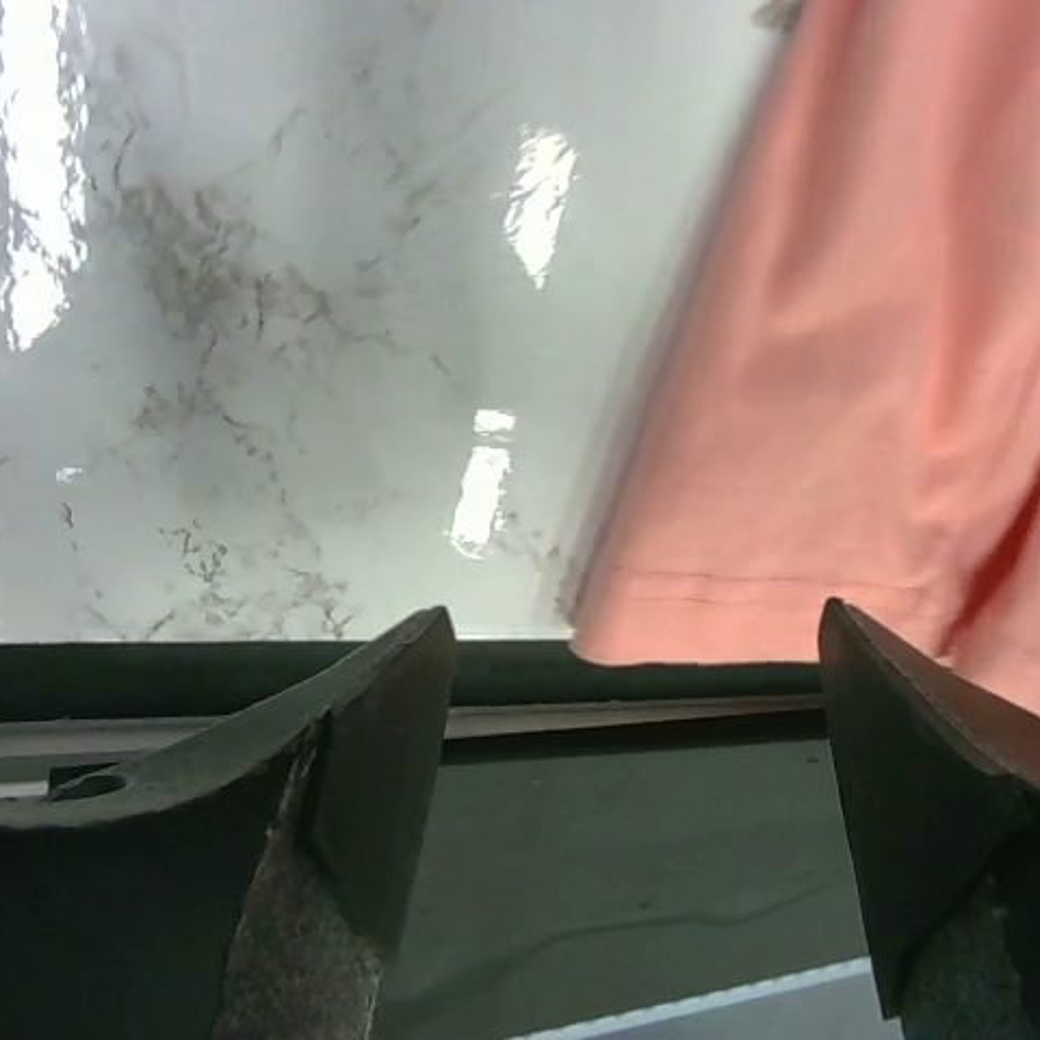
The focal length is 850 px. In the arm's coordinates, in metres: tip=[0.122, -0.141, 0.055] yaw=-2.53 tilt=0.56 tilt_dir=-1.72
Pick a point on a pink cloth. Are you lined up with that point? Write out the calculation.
Pink cloth: at (1021, 228)
Going straight down, the gripper lands at: (550, 519)
Offset right in the image ≈ 0.102 m
Offset up in the image ≈ 0.057 m
Image right, in the arm's axes = (cos(yaw), sin(yaw)) = (cos(-2.53), sin(-2.53)) = (-0.819, -0.574)
Image up, in the arm's axes = (-sin(yaw), cos(yaw)) = (0.574, -0.819)
Move = offset right × image right + offset up × image up = 0.102 × (-0.819, -0.574) + 0.057 × (0.574, -0.819) = (-0.051, -0.105) m
Goal = tip + move = (0.122, -0.141) + (-0.051, -0.105) = (0.071, -0.246) m
Length of the move = √((-0.051)² + (-0.105)²) = 0.117 m
Lined up (within 0.02 m)? 0.117 ≥ 0.02, so no
